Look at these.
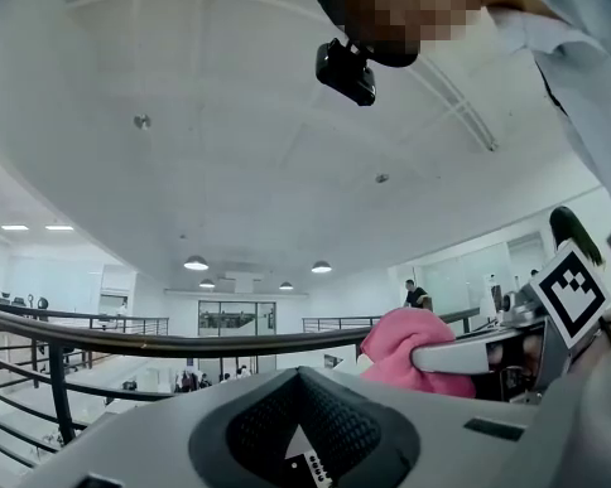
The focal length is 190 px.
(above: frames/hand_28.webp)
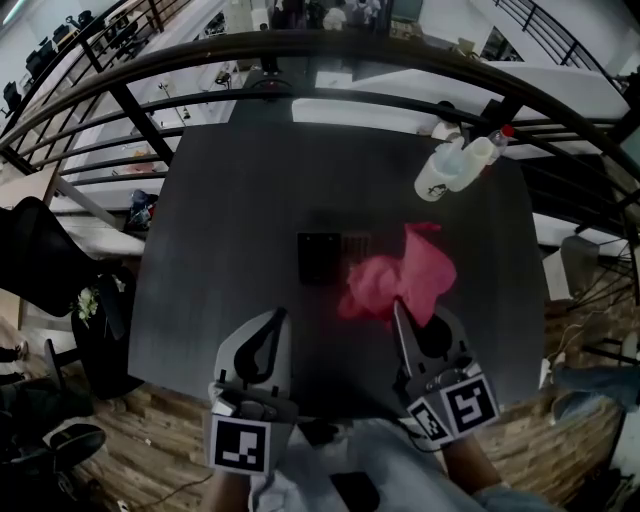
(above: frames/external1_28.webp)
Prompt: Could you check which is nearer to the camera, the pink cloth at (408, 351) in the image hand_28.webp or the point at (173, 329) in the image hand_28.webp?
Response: the pink cloth at (408, 351) in the image hand_28.webp

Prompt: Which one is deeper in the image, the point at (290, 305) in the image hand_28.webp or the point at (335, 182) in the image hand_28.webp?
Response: the point at (290, 305) in the image hand_28.webp

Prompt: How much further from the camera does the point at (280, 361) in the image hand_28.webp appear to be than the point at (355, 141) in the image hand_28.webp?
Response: 3.98m

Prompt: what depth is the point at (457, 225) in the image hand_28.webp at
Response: 3.24m

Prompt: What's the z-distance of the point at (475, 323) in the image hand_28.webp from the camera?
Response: 3.68m

